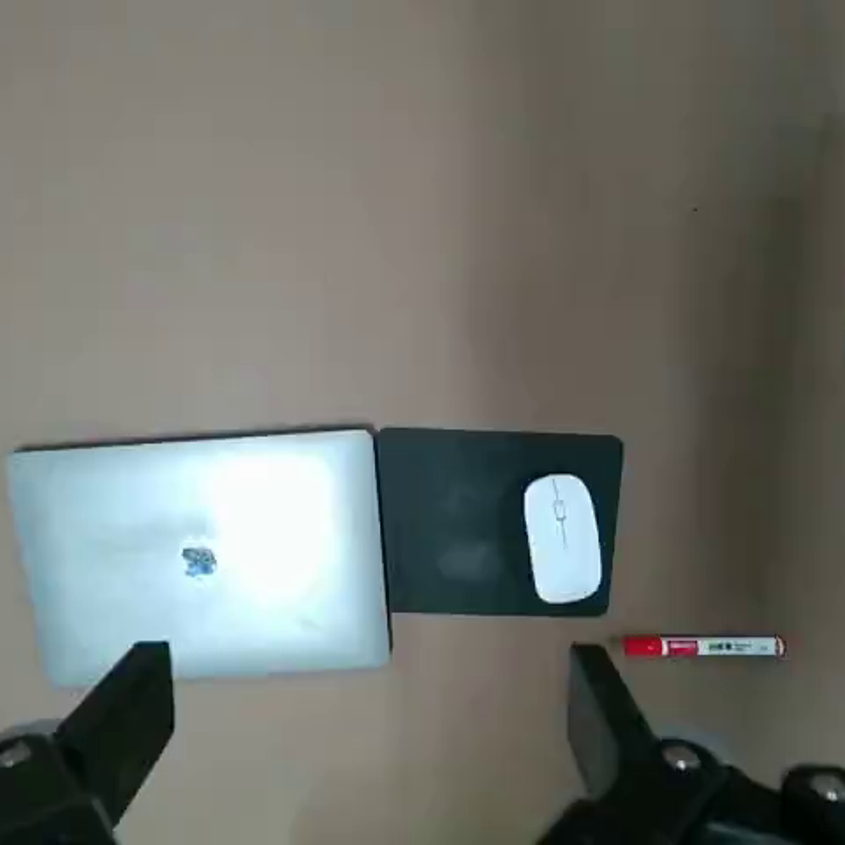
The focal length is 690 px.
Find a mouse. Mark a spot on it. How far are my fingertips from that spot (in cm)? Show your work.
Where the fingertips would meet: pixel (375, 654), depth ≈ 15.6 cm
Mouse: pixel (562, 532), depth ≈ 56.2 cm
Forward = object depth − fingertip depth = 56.2 − 15.6 = 40.6 cm
Right of the fingertips ≈ 13.2 cm
Down from the fingertips ≈ 3.2 cm
Distance = √(forward² + right² + down²) = √(40.6² + 13.2² + 3.2²) = 42.8 cm
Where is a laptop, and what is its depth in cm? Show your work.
Location: (229, 550)
Edge pixels: (26, 569), (381, 547)
Span in pixels = √((381 − 26)² + (569 − 547)²) = 356 px
True span ≈ 30.5 cm
Depth = focal length × true span / span in pixels = 690 × 30.5 / 356 = 59.1 cm
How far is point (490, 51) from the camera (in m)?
0.520
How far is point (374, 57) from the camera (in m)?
0.520
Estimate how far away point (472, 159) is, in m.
0.534
